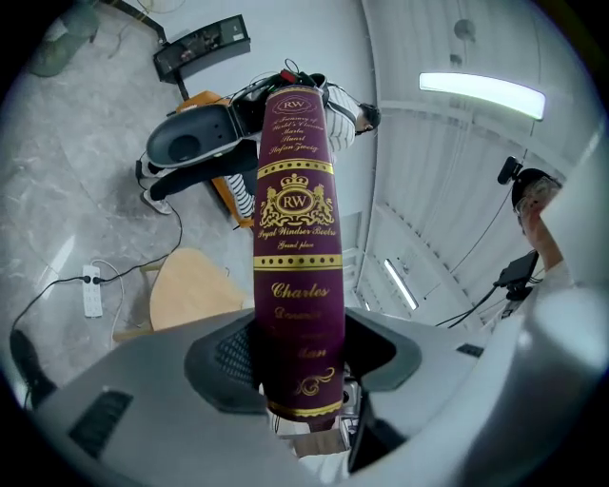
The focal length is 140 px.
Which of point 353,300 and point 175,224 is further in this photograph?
point 353,300

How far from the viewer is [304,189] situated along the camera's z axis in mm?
71

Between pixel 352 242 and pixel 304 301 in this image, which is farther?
pixel 352 242

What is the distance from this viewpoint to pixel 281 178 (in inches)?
2.89

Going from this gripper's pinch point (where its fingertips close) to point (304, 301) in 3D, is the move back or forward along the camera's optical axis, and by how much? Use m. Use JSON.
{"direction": "back", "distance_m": 0.045}

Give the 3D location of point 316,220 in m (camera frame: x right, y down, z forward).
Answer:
(0.007, -0.010, 0.070)

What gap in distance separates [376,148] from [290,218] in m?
2.97

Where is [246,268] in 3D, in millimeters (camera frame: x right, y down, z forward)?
(-852, 418, 2082)

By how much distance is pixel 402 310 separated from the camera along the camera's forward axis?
116.68 inches

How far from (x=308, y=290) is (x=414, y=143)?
2567 millimetres

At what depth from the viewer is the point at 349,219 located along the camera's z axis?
11.153 ft

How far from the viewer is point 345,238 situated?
389.8 cm

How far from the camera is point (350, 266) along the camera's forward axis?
4.89 metres

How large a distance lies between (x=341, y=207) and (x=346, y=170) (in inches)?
31.89

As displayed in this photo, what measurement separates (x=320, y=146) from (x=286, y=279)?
80mm

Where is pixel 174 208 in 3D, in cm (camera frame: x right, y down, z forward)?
(-108.8, -27.6, 96.6)

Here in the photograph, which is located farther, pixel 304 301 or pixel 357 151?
pixel 357 151

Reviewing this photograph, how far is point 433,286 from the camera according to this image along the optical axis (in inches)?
76.94

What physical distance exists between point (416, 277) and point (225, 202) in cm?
350.9

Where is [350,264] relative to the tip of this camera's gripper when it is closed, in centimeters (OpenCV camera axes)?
(165.8, 77.8, 475.6)

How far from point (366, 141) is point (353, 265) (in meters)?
3.90

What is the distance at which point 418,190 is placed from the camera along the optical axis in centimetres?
181.1

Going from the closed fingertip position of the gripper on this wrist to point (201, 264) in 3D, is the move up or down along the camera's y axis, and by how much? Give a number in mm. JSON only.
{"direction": "down", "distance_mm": 60}

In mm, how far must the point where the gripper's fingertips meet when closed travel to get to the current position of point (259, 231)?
75

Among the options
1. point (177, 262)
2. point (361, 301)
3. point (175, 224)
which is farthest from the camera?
point (361, 301)

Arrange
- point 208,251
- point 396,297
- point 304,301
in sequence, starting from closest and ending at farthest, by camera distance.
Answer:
point 304,301, point 208,251, point 396,297

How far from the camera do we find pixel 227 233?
5.999 feet
